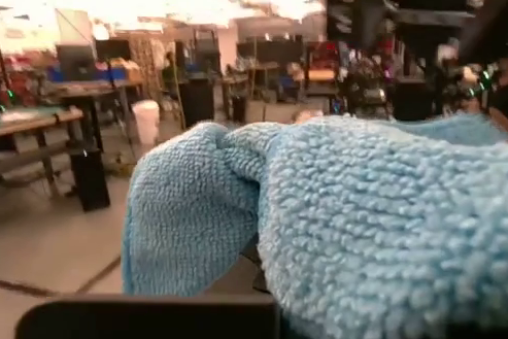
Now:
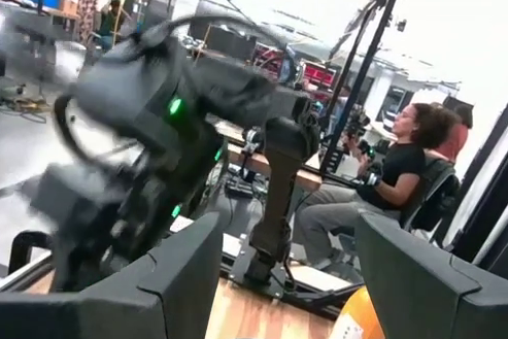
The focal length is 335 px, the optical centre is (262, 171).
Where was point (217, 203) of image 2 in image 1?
hidden
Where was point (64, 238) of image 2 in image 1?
moved
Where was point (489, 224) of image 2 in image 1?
out of view
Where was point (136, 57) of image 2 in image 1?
moved
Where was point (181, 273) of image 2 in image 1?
on the gripper
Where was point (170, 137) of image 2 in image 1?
moved
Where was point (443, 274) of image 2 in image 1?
on the gripper
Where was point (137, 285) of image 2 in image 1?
on the gripper
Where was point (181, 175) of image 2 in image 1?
moved
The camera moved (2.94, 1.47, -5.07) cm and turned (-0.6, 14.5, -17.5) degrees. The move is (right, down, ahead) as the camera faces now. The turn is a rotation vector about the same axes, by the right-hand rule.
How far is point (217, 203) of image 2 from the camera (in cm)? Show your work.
Match in image 1: hidden, so can't triangulate
Estimated depth ≈ 275.1 cm
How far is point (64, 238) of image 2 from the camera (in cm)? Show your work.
Match in image 1: it moved, so can't triangulate
Estimated depth ≈ 23.1 cm
